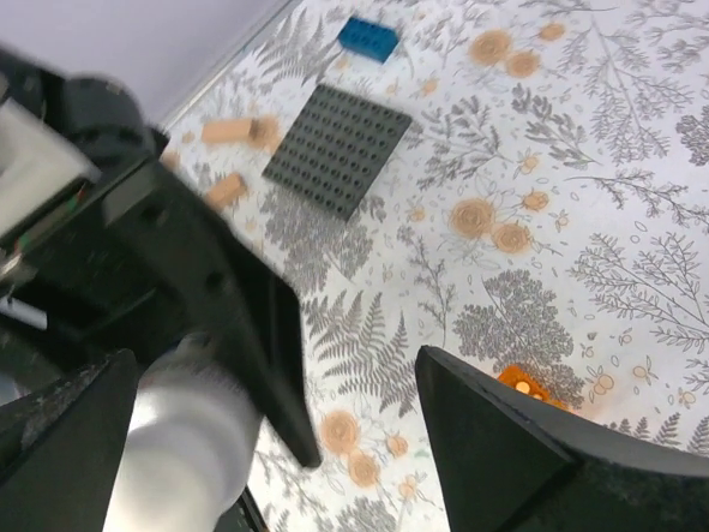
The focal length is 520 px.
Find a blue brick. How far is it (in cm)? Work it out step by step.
Pixel: (367, 37)
Opposite edges: (342, 30), (393, 48)
Apparent size = sqrt((393 - 342)^2 + (48 - 30)^2) = 54 px
Physical size: about 6.3 cm
Depth = focal length * physical size / apparent size = 520 * 6.3 / 54 = 60.7 cm
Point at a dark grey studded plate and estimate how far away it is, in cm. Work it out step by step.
Pixel: (346, 131)
Opposite edges: (306, 196), (365, 100)
Apparent size = sqrt((365 - 306)^2 + (196 - 100)^2) = 113 px
Physical size: about 12.3 cm
Depth = focal length * physical size / apparent size = 520 * 12.3 / 113 = 56.6 cm
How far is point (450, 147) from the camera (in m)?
0.513
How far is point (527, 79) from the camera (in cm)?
49.3
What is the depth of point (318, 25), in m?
0.634
